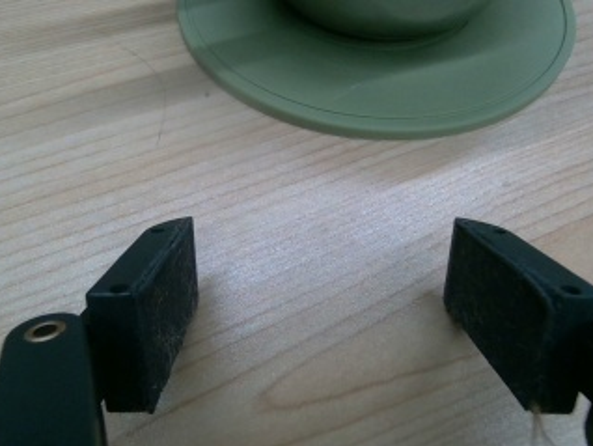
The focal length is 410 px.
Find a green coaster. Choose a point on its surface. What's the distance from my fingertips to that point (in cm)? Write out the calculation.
Where the fingertips would meet: pixel (316, 251), depth ≈ 11.4 cm
Green coaster: pixel (437, 86), depth ≈ 13.9 cm
Ahead = object depth − fingertip depth = 13.9 − 11.4 = 2.5 cm
Right of the fingertips ≈ 4.4 cm
Down from the fingertips ≈ -5.5 cm
Total distance = √(ahead² + right² + down²) = √(2.5² + 4.4² + (-5.5)²) = 7.5 cm
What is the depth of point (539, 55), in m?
0.148
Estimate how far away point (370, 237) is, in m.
0.115
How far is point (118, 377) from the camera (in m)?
0.066
